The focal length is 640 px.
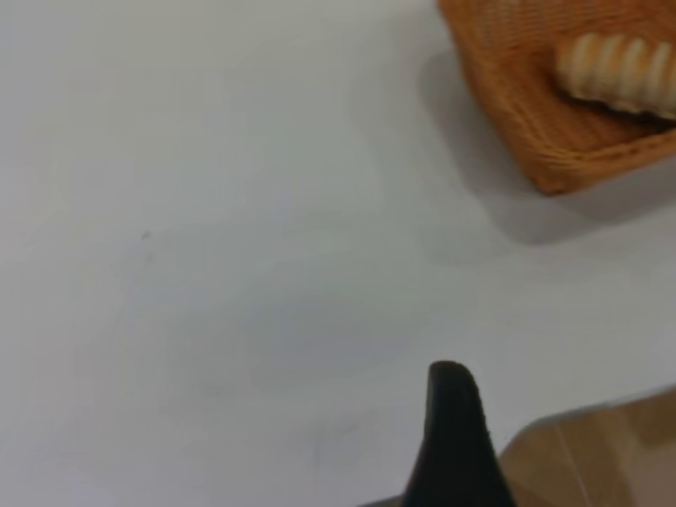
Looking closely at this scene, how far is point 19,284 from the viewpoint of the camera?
0.480 meters

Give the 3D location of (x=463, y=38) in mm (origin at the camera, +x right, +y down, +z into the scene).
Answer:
(82, -155, 452)

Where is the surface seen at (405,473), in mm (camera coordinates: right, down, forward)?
(37, 133, 405)

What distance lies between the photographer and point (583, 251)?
47.6 cm

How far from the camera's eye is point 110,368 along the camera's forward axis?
0.448 meters

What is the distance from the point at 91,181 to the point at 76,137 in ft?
0.158

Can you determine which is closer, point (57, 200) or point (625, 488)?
point (57, 200)

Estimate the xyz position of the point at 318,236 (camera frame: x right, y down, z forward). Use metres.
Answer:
(-0.021, -0.019, 0.490)

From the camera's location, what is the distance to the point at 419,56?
57.5cm

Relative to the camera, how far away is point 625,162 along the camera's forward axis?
1.325 ft

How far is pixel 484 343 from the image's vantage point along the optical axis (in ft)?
1.457

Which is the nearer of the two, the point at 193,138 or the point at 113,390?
the point at 113,390

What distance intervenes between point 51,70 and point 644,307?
52.5 cm

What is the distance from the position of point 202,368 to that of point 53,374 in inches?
4.01

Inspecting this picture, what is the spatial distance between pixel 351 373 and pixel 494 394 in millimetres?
96

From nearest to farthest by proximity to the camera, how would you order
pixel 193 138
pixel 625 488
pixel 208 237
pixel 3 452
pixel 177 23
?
pixel 3 452
pixel 208 237
pixel 193 138
pixel 177 23
pixel 625 488

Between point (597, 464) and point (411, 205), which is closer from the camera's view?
point (411, 205)

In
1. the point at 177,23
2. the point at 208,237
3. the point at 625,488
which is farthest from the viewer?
the point at 625,488

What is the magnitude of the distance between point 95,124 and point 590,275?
0.414 m

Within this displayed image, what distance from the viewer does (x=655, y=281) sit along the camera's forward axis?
0.464m

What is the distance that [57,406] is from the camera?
43.7 cm

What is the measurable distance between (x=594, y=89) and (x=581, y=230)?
0.108 meters

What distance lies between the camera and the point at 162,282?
0.477 m
